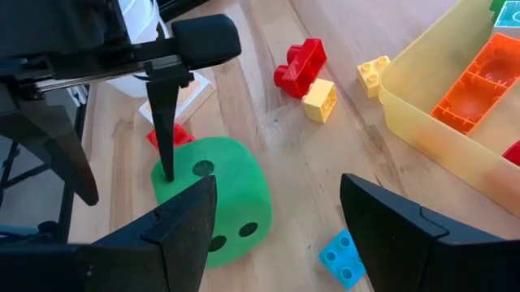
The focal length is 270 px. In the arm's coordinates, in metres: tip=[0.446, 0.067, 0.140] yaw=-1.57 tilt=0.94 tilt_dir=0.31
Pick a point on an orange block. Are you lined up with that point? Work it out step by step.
Orange block: at (491, 73)
Going straight down, the gripper lands at: (332, 241)
Offset right in the image: about 0.141 m
Offset up in the image: about 0.114 m
Image right, in the arm's axes = (cos(yaw), sin(yaw)) = (cos(-1.57), sin(-1.57)) = (0.001, -1.000)
Image up, in the arm's axes = (-sin(yaw), cos(yaw)) = (1.000, 0.001)
Move = offset right * image right + offset up * image up = 0.141 * (0.001, -1.000) + 0.114 * (1.000, 0.001) = (0.114, -0.141) m
Goal = tip + move = (0.446, 0.067) + (0.114, -0.141) = (0.560, -0.074) m
Distance to move = sqrt(0.114^2 + (-0.141)^2) = 0.181 m
Lined up (within 0.02 m)? 0.181 >= 0.02, so no
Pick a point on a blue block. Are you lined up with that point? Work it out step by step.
Blue block: at (340, 259)
Going straight down, the gripper lands at: (332, 241)
Offset right in the image: about 0.004 m
Offset up in the image: about -0.013 m
Image right, in the arm's axes = (cos(yaw), sin(yaw)) = (cos(-1.57), sin(-1.57)) = (0.001, -1.000)
Image up, in the arm's axes = (-sin(yaw), cos(yaw)) = (1.000, 0.001)
Move = offset right * image right + offset up * image up = 0.004 * (0.001, -1.000) + (-0.013) * (1.000, 0.001) = (-0.013, -0.004) m
Goal = tip + move = (0.446, 0.067) + (-0.013, -0.004) = (0.433, 0.063) m
Distance to move = sqrt((-0.013)^2 + (-0.004)^2) = 0.014 m
Lined up (within 0.02 m)? 0.014 < 0.02, so yes
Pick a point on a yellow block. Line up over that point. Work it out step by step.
Yellow block: at (320, 100)
Going straight down, the gripper lands at: (332, 241)
Offset right in the image: about 0.008 m (measured in the arm's xy plane; from this camera angle, the point appears left of the landing spot)
Offset up in the image: about 0.130 m
Image right, in the arm's axes = (cos(yaw), sin(yaw)) = (cos(-1.57), sin(-1.57)) = (0.001, -1.000)
Image up, in the arm's axes = (-sin(yaw), cos(yaw)) = (1.000, 0.001)
Move = offset right * image right + offset up * image up = 0.008 * (0.001, -1.000) + 0.130 * (1.000, 0.001) = (0.130, -0.008) m
Goal = tip + move = (0.446, 0.067) + (0.130, -0.008) = (0.576, 0.059) m
Distance to move = sqrt(0.130^2 + (-0.008)^2) = 0.130 m
Lined up to begin with (within 0.02 m)? 0.130 >= 0.02, so no
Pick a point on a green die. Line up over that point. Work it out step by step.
Green die: at (215, 155)
Going straight down, the gripper lands at: (332, 241)
Offset right in the image: about -0.074 m
Offset up in the image: about 0.060 m
Image right, in the arm's axes = (cos(yaw), sin(yaw)) = (cos(-1.57), sin(-1.57)) = (0.001, -1.000)
Image up, in the arm's axes = (-sin(yaw), cos(yaw)) = (1.000, 0.001)
Move = offset right * image right + offset up * image up = -0.074 * (0.001, -1.000) + 0.060 * (1.000, 0.001) = (0.060, 0.074) m
Goal = tip + move = (0.446, 0.067) + (0.060, 0.074) = (0.506, 0.141) m
Distance to move = sqrt(0.060^2 + 0.074^2) = 0.095 m
Lined up to begin with (within 0.02 m)? 0.095 >= 0.02, so no
